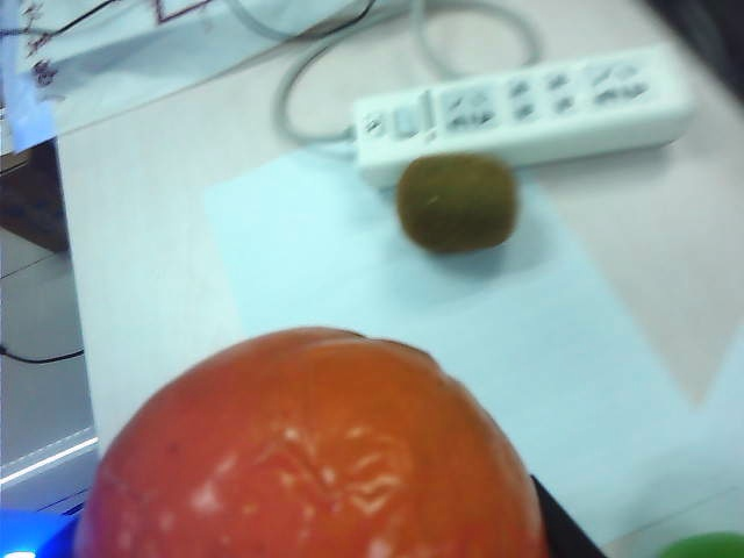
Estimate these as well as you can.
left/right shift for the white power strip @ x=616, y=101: Right 142 mm.
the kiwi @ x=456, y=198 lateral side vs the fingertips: Right.
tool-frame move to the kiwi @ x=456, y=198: Right 47 mm / down 31 mm / forward 205 mm.
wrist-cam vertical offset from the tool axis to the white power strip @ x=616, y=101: Up 7 mm.
